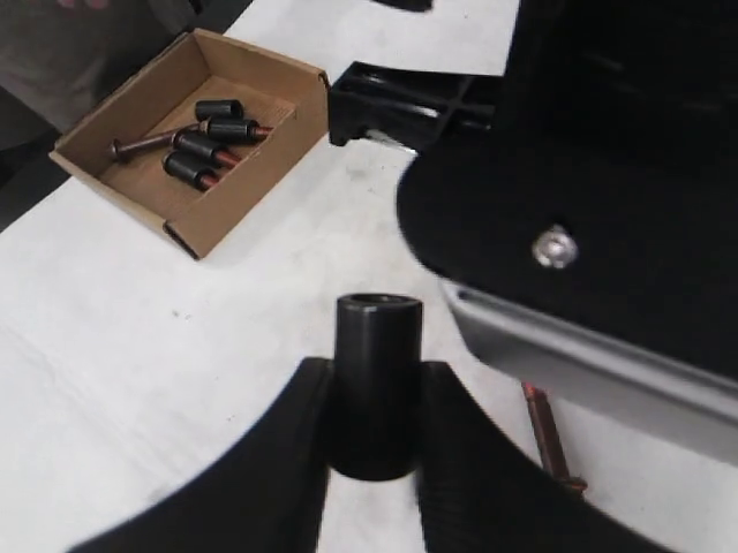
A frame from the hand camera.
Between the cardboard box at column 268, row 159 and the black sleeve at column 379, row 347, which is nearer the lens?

The black sleeve.

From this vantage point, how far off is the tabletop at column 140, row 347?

33.9 centimeters.

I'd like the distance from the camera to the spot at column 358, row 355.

10.9 centimeters.

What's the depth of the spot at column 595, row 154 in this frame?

7.3 centimeters.

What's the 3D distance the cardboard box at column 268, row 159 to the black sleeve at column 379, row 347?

28.5 centimeters.

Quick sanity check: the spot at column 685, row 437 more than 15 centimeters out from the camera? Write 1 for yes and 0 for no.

0

